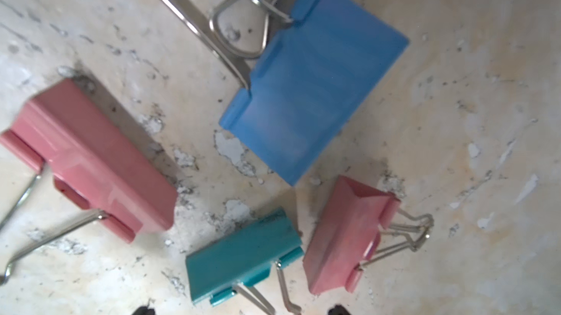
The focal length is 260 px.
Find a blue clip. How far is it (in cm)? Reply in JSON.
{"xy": [327, 60], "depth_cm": 7.7}
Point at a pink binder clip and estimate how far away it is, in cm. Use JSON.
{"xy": [62, 134], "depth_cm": 6.8}
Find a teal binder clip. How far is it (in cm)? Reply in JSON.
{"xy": [232, 264], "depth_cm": 10.7}
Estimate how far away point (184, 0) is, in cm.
7.6
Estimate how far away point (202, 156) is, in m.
0.098
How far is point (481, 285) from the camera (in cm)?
19.7
